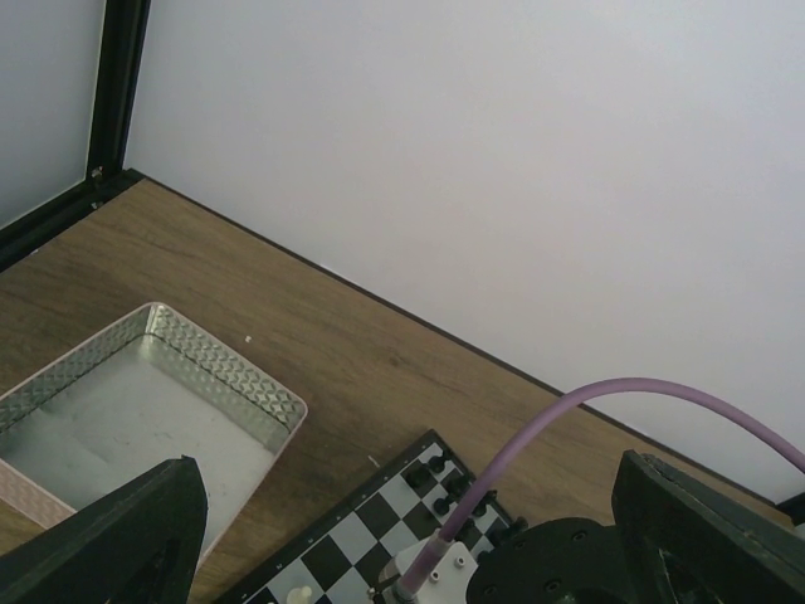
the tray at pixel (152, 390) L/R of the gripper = left
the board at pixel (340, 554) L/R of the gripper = left
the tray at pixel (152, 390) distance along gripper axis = 28 cm
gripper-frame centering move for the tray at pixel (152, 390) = left 22 cm; down 17 cm
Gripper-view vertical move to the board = down
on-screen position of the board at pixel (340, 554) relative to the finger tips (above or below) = below
